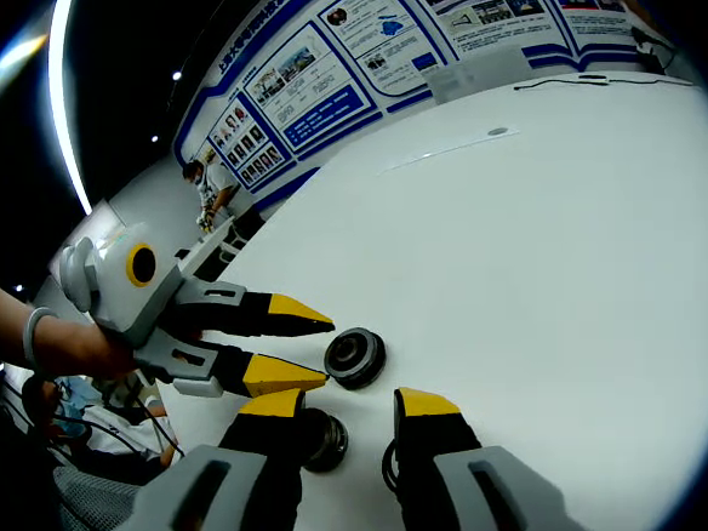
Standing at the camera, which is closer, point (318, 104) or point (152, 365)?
point (152, 365)

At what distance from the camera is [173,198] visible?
136.50 inches

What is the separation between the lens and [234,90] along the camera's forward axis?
2191mm

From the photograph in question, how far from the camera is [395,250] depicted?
0.262 meters

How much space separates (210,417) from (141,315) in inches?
6.63

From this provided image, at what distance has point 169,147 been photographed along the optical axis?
328.2cm

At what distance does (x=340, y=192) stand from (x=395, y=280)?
369mm

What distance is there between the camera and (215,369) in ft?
0.416

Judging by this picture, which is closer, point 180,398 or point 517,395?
point 517,395

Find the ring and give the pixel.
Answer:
(388, 467)

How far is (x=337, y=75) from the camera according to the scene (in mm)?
1801

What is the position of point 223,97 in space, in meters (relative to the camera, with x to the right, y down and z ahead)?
(-1.542, -2.023, 2.305)

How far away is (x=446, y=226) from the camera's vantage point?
245 mm

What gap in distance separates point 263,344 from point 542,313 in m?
0.265

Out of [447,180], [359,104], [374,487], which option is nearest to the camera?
[374,487]

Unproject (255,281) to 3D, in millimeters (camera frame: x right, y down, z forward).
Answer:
(-174, 28, 429)

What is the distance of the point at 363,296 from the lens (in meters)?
0.236

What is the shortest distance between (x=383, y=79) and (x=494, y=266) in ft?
7.128
